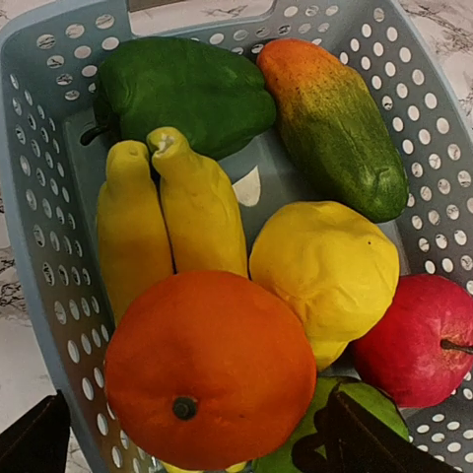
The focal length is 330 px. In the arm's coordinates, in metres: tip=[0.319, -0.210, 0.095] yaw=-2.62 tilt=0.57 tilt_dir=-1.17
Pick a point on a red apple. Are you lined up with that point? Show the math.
Red apple: at (417, 355)
Going straight down, the gripper lands at: (195, 416)
Error right in the picture ≈ 0.105 m
Error up in the picture ≈ 0.003 m
Picture right, in the arm's axes = (cos(yaw), sin(yaw)) = (cos(-2.62), sin(-2.62)) = (-0.867, -0.498)
Picture up, in the arm's axes = (-sin(yaw), cos(yaw)) = (0.498, -0.867)
Move = error right × picture right + error up × picture up = 0.105 × (-0.867, -0.498) + 0.003 × (0.498, -0.867) = (-0.090, -0.055) m
Goal = tip + move = (0.319, -0.210) + (-0.090, -0.055) = (0.229, -0.265) m
Distance to move = √((-0.090)² + (-0.055)²) = 0.105 m
Lined up (within 0.02 m)? 0.105 ≥ 0.02, so no
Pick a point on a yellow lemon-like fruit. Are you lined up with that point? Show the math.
Yellow lemon-like fruit: at (320, 255)
Going straight down, the gripper lands at: (195, 416)
Error right in the picture ≈ 0.052 m
Error up in the picture ≈ 0.051 m
Picture right, in the arm's axes = (cos(yaw), sin(yaw)) = (cos(-2.62), sin(-2.62)) = (-0.867, -0.498)
Picture up, in the arm's axes = (-sin(yaw), cos(yaw)) = (0.498, -0.867)
Move = error right × picture right + error up × picture up = 0.052 × (-0.867, -0.498) + 0.051 × (0.498, -0.867) = (-0.020, -0.070) m
Goal = tip + move = (0.319, -0.210) + (-0.020, -0.070) = (0.299, -0.280) m
Distance to move = √((-0.020)² + (-0.070)²) = 0.073 m
Lined up (within 0.02 m)? 0.073 ≥ 0.02, so no
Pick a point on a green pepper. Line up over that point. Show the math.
Green pepper: at (191, 86)
Going straight down, the gripper lands at: (195, 416)
Error right in the picture ≈ 0.002 m
Error up in the picture ≈ 0.127 m
Picture right, in the arm's axes = (cos(yaw), sin(yaw)) = (cos(-2.62), sin(-2.62)) = (-0.867, -0.498)
Picture up, in the arm's axes = (-sin(yaw), cos(yaw)) = (0.498, -0.867)
Move = error right × picture right + error up × picture up = 0.002 × (-0.867, -0.498) + 0.127 × (0.498, -0.867) = (0.062, -0.111) m
Goal = tip + move = (0.319, -0.210) + (0.062, -0.111) = (0.381, -0.321) m
Distance to move = √(0.062² + (-0.111)²) = 0.127 m
Lined up already (within 0.02 m)? 0.127 ≥ 0.02, so no
